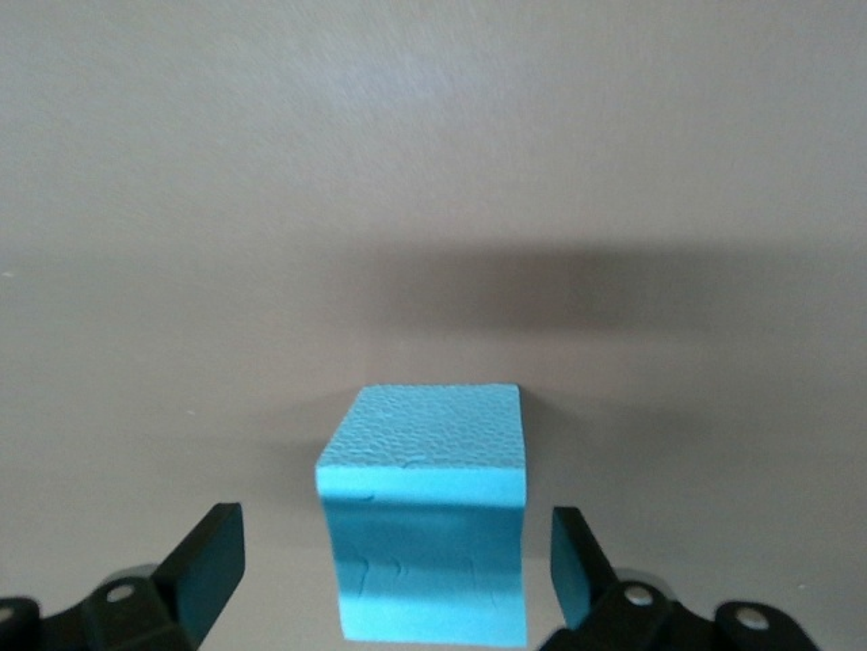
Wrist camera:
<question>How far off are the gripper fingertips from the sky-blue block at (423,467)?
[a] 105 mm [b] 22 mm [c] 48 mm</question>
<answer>b</answer>
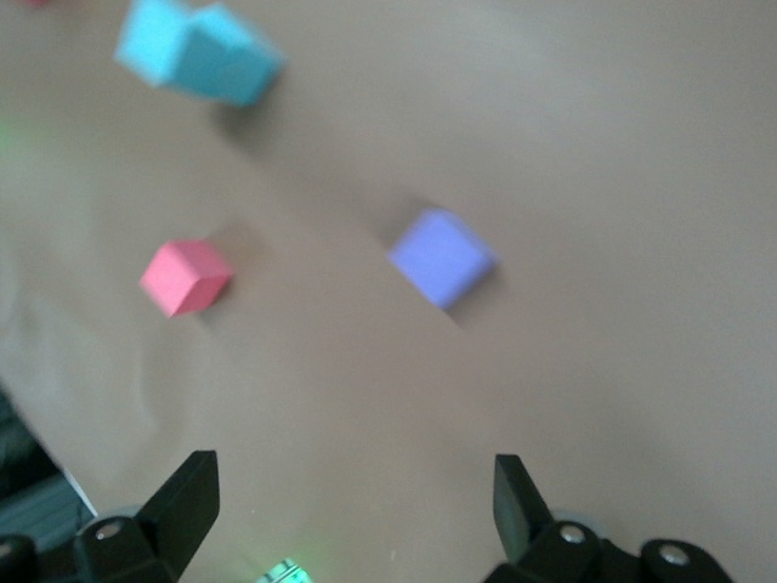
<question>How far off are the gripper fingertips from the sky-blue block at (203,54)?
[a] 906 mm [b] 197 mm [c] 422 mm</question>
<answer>c</answer>
